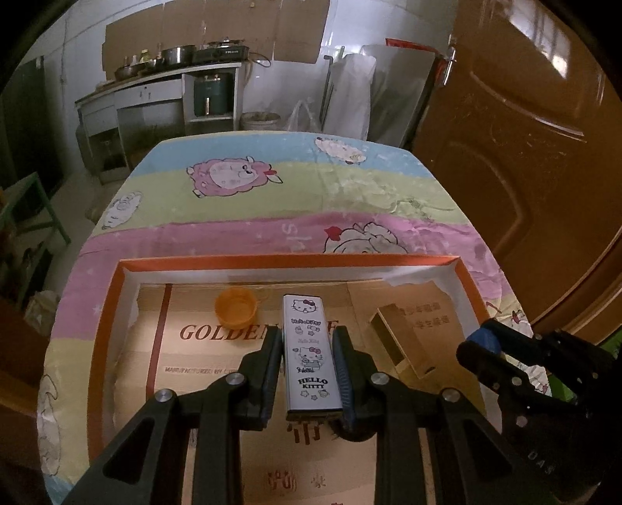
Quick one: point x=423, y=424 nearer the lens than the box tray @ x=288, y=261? yes
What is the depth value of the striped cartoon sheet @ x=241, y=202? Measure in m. around 0.251 m
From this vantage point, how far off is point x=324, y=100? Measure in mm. around 1441 mm
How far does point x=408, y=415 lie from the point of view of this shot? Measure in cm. around 5.9 cm
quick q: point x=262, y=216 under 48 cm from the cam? yes
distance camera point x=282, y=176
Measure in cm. around 29.3 cm
